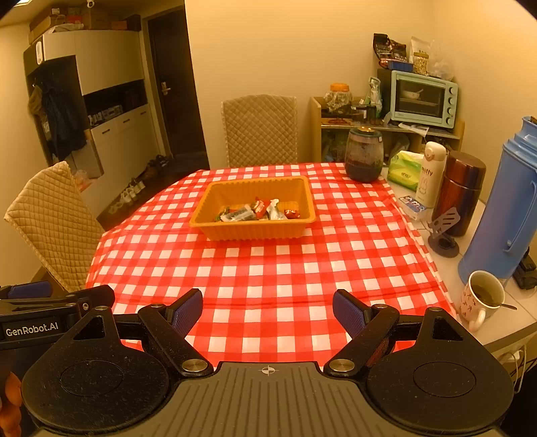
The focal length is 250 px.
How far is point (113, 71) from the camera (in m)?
1.92
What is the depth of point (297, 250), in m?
0.53
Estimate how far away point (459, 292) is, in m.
0.39
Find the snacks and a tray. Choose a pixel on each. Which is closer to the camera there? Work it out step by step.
Snacks: at (257, 210), depth ~ 60.9 cm
Tray: at (235, 230), depth ~ 54.2 cm
Comparison: 54.2 < 60.9
Closer to the camera: tray
